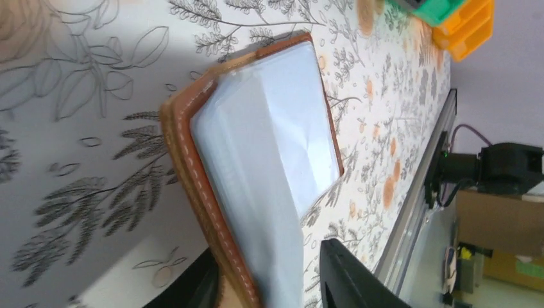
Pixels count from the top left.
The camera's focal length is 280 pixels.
depth at the point at (25, 204) (cm): 7
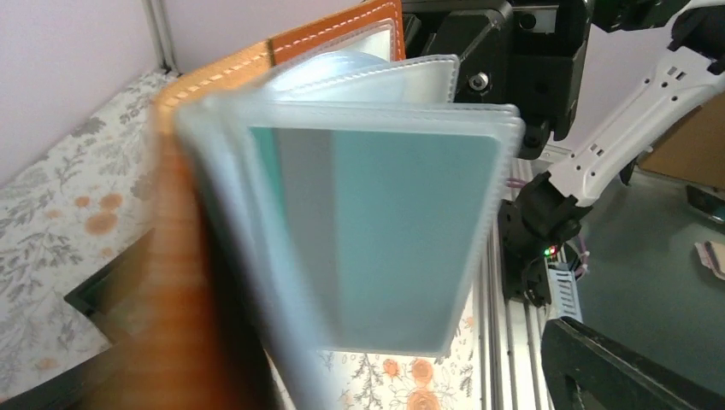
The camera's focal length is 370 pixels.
depth at the point at (671, 307) (cm): 58
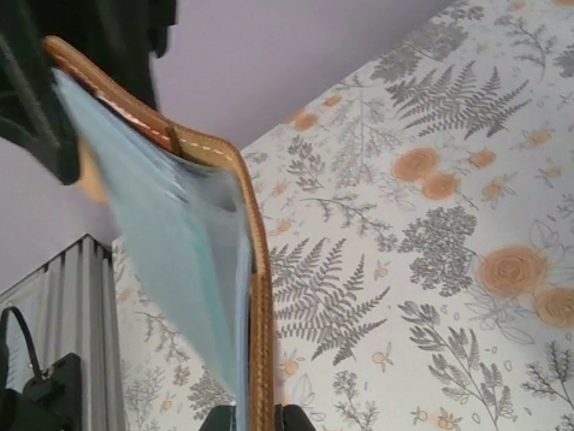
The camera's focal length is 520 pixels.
depth at the point at (88, 396) (cm): 46
